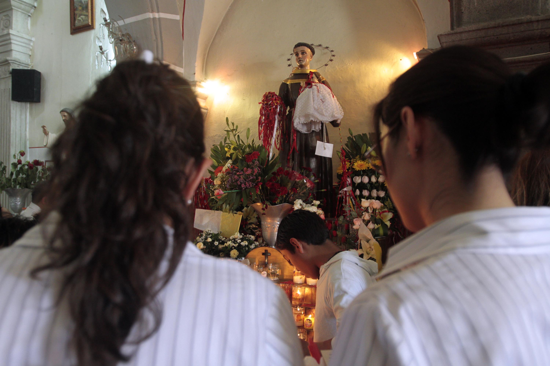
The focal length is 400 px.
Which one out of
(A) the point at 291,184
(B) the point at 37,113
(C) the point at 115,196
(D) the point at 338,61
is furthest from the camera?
(B) the point at 37,113

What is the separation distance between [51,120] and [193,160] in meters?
8.14

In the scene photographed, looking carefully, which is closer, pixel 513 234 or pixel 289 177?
pixel 513 234

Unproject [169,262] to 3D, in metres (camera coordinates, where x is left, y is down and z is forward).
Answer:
(0.14, 0.11, 0.55)

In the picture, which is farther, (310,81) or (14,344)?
(310,81)

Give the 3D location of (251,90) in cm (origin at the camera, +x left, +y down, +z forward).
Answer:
(32, -128, 550)

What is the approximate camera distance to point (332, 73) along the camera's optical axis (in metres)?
5.00

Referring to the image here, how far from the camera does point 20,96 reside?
739 cm

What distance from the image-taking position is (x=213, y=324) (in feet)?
1.84

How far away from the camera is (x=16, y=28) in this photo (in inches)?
299

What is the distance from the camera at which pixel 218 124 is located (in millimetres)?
5695

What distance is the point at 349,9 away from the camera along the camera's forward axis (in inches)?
195

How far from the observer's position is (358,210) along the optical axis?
309 centimetres

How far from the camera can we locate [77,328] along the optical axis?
49cm

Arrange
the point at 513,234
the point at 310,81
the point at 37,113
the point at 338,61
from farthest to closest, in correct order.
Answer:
the point at 37,113 > the point at 338,61 > the point at 310,81 > the point at 513,234

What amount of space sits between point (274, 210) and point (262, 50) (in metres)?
3.04

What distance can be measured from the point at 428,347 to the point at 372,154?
1.99 feet

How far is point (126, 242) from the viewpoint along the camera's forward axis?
50cm

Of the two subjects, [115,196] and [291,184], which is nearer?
[115,196]

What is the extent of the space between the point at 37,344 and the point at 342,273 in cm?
129

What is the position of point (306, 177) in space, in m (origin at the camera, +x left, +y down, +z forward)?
(-0.28, -0.04, 3.51)

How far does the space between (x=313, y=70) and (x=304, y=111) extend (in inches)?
23.6

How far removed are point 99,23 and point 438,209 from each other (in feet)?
25.9
